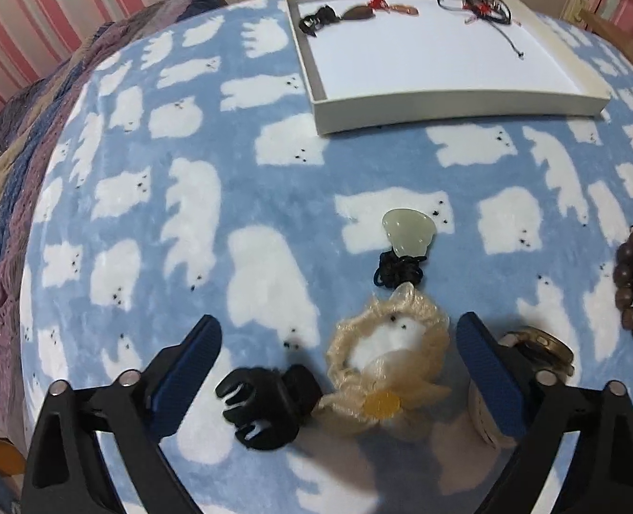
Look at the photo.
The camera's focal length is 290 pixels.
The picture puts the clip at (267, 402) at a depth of 0.130 m.
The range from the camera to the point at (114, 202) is 0.207 m.
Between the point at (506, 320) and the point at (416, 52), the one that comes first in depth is the point at (506, 320).
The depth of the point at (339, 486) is 0.138 m.
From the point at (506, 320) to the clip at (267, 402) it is 0.148 m.
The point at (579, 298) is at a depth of 0.149 m.
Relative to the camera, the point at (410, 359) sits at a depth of 0.140 m.
